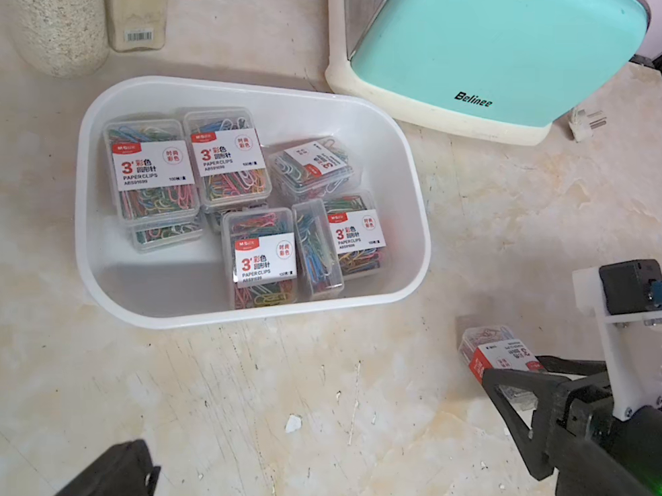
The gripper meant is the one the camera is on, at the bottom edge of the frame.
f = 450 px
L/R of the white storage box seen at 164,288 w.r.t. gripper: left
